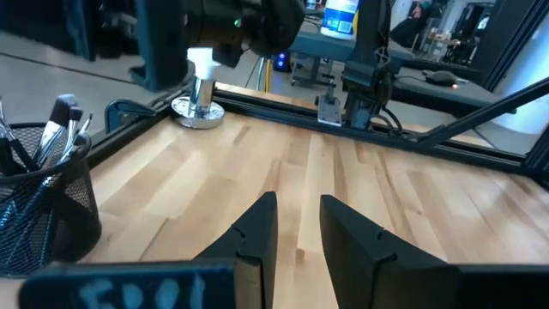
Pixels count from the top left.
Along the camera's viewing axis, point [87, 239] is 9.7 in out.
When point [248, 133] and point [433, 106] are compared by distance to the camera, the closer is point [248, 133].
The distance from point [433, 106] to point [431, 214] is 21.5 in.
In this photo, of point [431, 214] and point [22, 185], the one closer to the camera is point [22, 185].
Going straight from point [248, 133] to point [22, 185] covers 13.6 in.
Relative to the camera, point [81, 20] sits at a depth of 6.6 in.
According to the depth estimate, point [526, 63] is 119.9 in from the camera.
